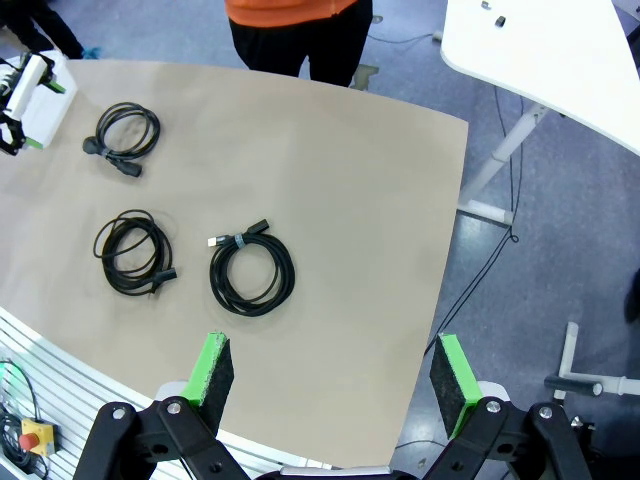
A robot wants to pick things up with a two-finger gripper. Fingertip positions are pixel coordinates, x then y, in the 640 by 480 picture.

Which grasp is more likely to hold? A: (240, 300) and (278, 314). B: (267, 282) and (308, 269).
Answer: B

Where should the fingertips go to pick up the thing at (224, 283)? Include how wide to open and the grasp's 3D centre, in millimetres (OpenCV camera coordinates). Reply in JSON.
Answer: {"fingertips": [[263, 258], [283, 234]], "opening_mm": 48, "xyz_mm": [-72, -4, 537]}

